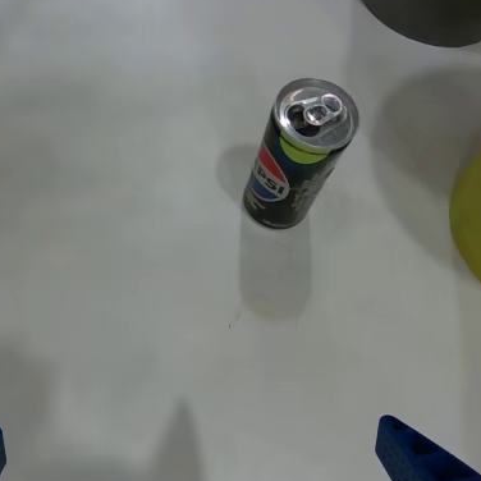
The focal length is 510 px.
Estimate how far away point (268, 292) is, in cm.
36.1
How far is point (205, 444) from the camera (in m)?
0.319
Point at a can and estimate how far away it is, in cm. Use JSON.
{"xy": [307, 129], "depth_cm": 29.0}
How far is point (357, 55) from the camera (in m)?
0.453
